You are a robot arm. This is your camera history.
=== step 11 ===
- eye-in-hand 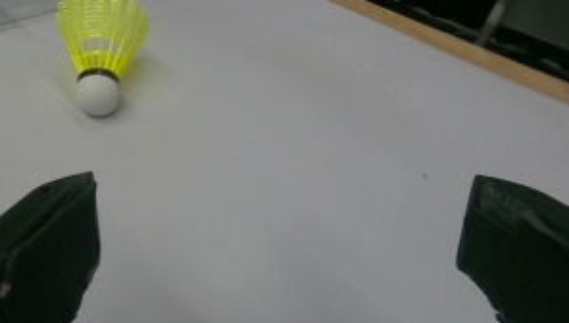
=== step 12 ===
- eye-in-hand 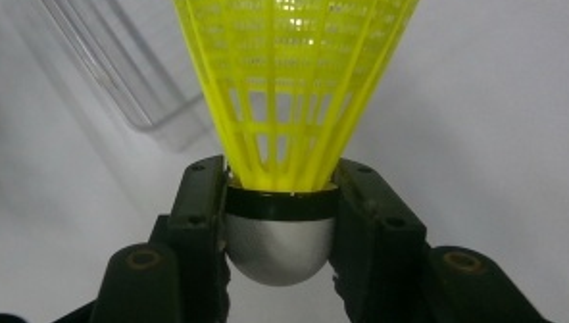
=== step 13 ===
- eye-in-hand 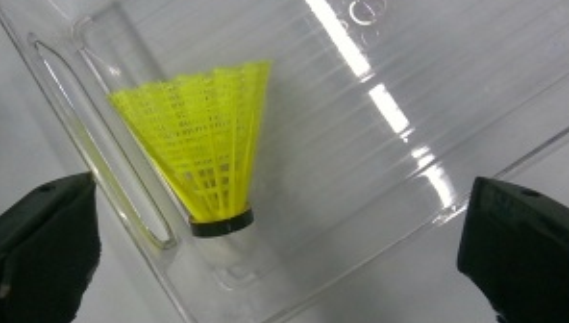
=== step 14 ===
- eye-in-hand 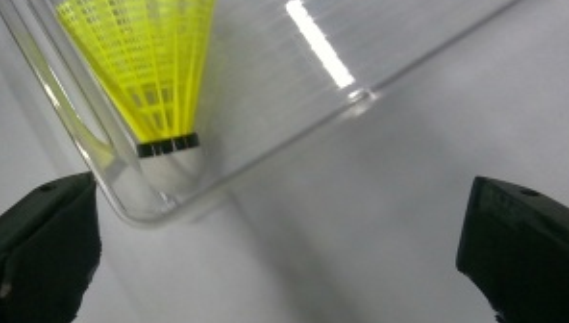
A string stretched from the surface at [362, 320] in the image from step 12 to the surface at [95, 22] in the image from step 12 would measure 10.2 inches.
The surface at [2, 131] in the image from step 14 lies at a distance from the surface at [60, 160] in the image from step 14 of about 1.3 inches.
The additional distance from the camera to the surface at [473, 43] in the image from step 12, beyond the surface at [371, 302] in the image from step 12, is 8.2 inches.
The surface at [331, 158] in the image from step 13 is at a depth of 7.8 inches.
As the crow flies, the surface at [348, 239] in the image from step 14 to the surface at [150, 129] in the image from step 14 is 4.0 inches.
